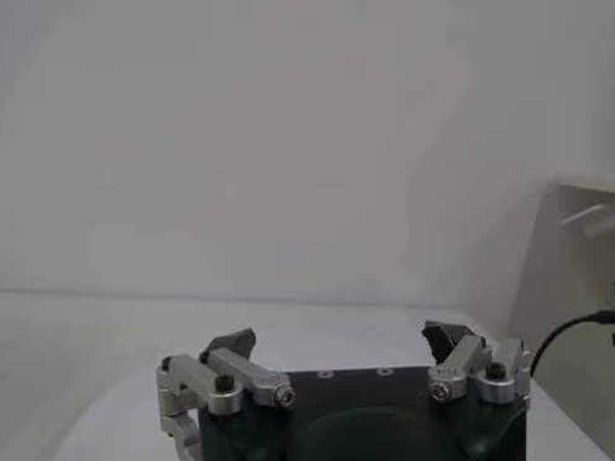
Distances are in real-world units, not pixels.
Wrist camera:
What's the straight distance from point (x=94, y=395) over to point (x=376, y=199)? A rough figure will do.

42 centimetres

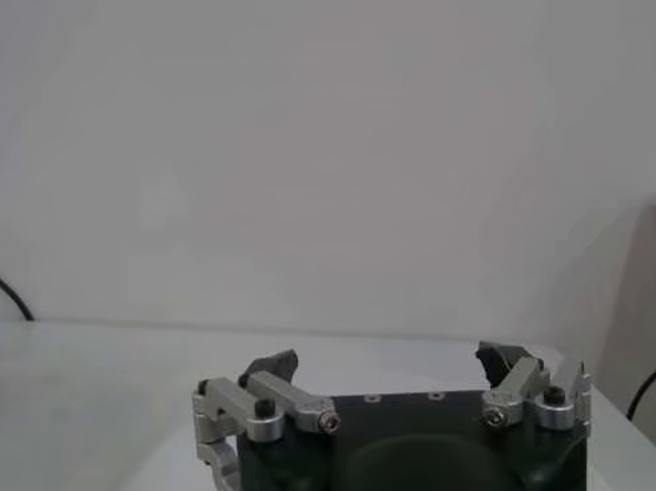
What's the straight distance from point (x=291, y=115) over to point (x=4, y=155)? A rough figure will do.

38 centimetres

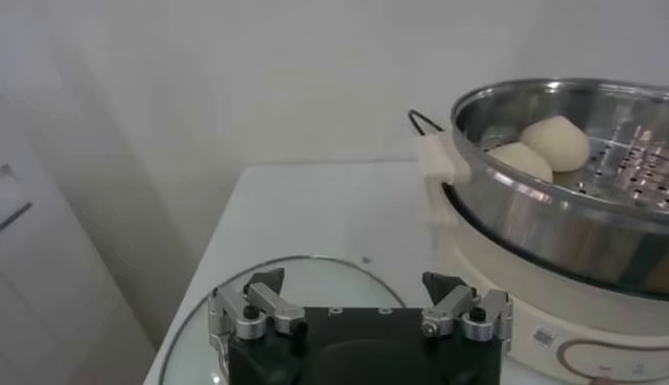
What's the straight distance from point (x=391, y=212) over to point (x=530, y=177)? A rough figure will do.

33 centimetres

